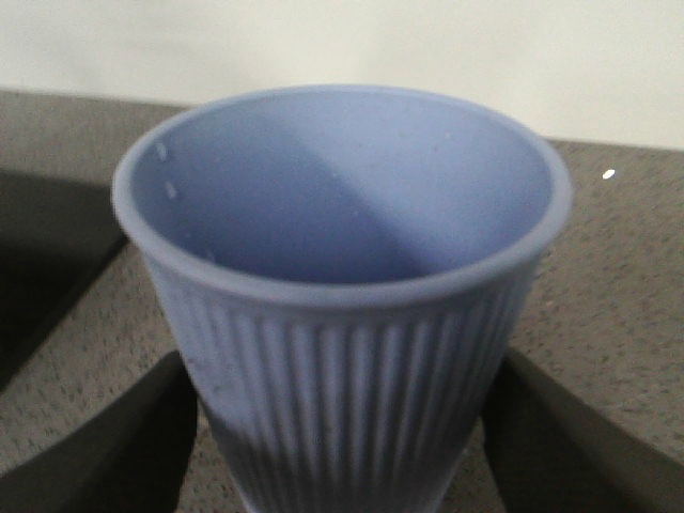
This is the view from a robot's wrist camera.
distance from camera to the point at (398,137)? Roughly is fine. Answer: approx. 6 inches
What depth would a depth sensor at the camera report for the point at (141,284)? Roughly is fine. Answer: approx. 11 inches
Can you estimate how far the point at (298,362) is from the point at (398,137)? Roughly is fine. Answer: approx. 3 inches
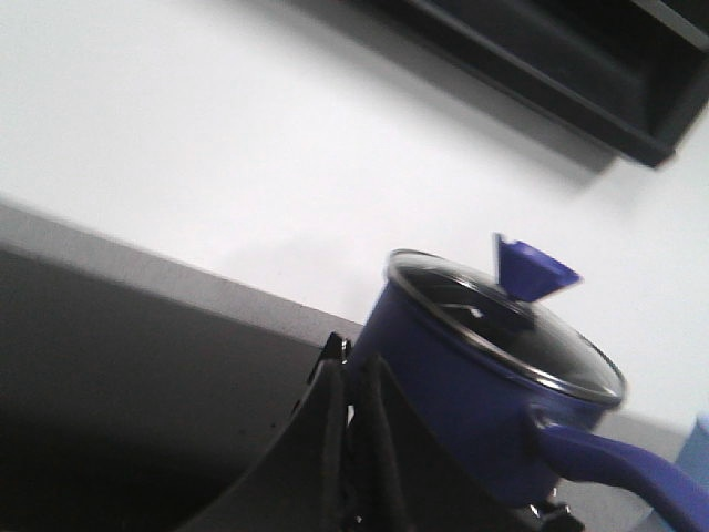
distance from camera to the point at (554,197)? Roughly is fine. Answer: approx. 25 inches
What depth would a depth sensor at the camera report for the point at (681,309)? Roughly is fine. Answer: approx. 29 inches
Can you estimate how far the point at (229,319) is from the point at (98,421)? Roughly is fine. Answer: approx. 8 inches
